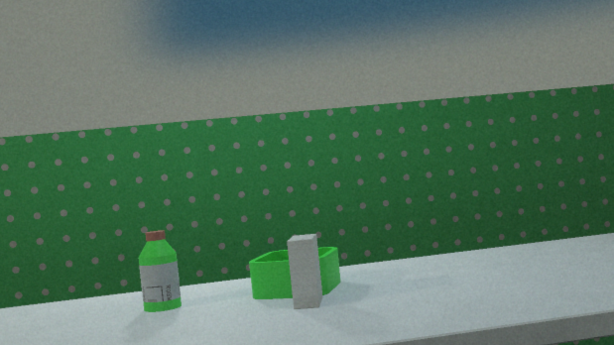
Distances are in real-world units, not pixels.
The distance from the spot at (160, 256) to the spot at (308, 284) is 24.6 cm.
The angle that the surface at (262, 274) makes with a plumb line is 0°.
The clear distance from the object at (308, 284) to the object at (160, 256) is 19.1 cm.
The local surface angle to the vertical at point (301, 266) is 0°.
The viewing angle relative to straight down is 90°.
